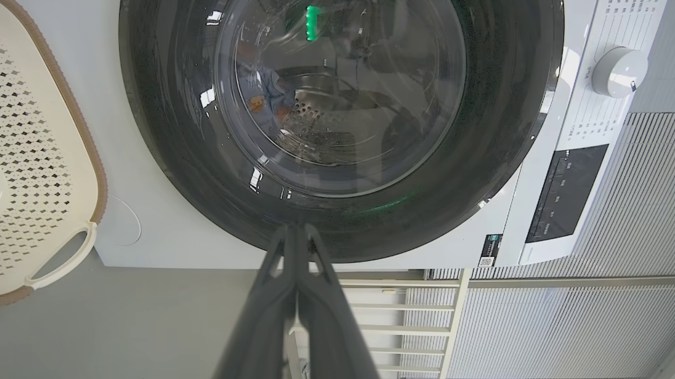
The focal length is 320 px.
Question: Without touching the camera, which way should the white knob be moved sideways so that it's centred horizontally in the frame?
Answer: Left.

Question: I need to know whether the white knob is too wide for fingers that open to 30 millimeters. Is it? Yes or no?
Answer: Yes.

